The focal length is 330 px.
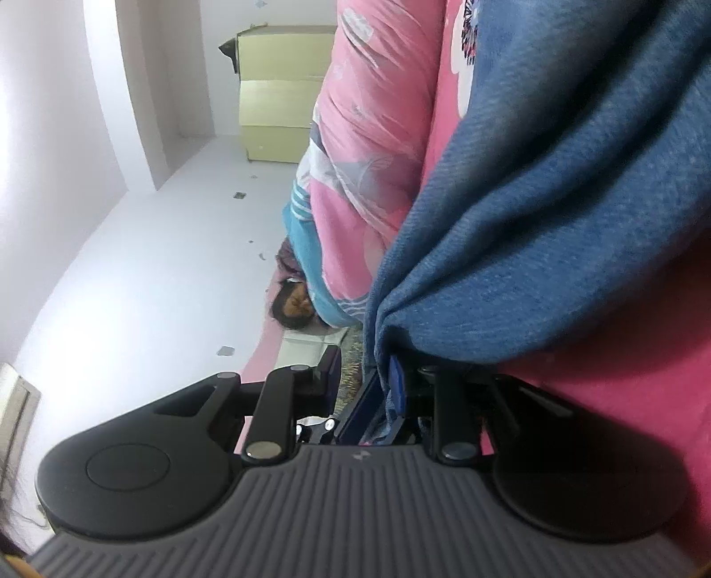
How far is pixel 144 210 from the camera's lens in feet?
6.903

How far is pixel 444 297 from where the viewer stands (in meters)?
0.085

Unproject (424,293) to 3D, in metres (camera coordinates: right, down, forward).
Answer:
(0.017, 0.005, 0.091)

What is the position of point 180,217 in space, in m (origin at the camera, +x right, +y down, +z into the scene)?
(-1.265, -0.411, 2.069)

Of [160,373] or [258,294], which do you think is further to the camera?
[258,294]

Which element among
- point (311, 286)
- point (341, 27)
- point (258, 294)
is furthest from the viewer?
point (258, 294)

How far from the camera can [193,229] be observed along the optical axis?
2.005 metres

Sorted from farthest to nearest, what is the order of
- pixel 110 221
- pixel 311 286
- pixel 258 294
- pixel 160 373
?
pixel 110 221 > pixel 258 294 > pixel 160 373 > pixel 311 286

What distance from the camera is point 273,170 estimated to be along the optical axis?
8.076 ft

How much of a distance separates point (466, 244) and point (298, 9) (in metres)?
2.682

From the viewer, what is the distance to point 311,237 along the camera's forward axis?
867 mm

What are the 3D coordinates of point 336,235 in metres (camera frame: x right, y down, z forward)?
(-0.055, -0.091, 0.748)

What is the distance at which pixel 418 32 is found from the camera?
1.519ft

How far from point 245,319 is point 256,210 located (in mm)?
862

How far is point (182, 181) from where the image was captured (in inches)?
91.88

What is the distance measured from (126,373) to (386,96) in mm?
1678

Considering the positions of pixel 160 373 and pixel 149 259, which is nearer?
pixel 160 373

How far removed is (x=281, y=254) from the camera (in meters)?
1.429

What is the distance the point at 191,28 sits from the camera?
191.5cm

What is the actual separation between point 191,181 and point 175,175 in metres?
0.221

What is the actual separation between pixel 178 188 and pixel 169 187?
96mm

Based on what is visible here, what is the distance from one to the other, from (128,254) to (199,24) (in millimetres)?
1937

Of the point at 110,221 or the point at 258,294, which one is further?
the point at 110,221
